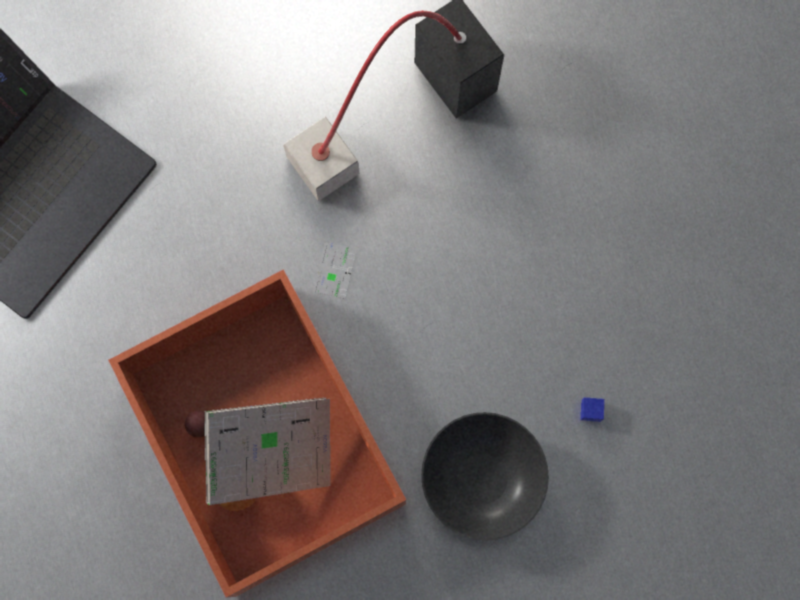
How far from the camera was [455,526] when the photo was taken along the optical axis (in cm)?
200.8

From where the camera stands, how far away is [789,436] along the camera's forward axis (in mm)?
2084

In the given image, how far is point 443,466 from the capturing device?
2058mm

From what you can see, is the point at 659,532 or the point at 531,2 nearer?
the point at 659,532

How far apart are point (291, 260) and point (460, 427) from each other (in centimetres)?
39.2

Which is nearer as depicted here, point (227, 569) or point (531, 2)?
point (227, 569)

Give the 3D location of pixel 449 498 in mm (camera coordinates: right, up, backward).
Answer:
(78, -311, -2050)

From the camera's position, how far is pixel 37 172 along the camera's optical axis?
216.5 cm

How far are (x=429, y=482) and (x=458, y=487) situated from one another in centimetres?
5.9

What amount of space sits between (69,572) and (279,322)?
0.510 metres

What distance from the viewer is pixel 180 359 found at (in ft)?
6.915

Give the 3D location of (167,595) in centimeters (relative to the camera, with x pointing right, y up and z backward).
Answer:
(-36.1, -45.9, -203.1)

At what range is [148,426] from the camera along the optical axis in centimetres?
196.7

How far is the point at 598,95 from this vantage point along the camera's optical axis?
2.207m

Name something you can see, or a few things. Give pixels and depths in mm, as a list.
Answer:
- laptop [53,179]: 2162 mm
- ball [195,424]: 2043 mm

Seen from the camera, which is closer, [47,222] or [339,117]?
[339,117]

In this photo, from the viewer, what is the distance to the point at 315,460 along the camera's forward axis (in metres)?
2.031

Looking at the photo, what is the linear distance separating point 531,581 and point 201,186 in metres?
0.835
